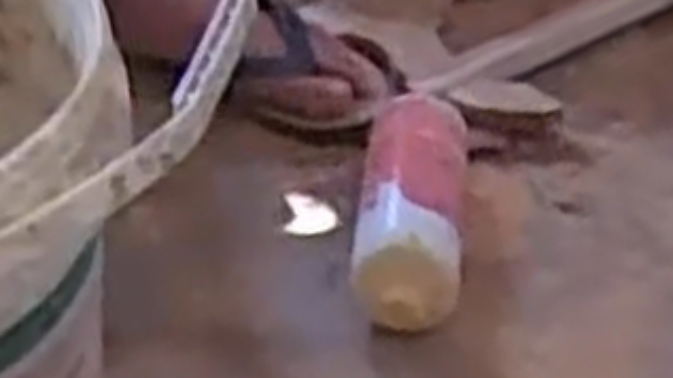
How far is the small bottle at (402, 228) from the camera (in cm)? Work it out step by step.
Endpoints: (417, 93), (402, 332)
Physical span ≈ 15.7 cm
Apparent span = √((417 - 402)² + (332 - 93)²) = 239 px
Focal length ≈ 1650 px
Distance from the camera = focal length · physical span / apparent span = 1650 · 15.7 / 239 = 108.4 cm
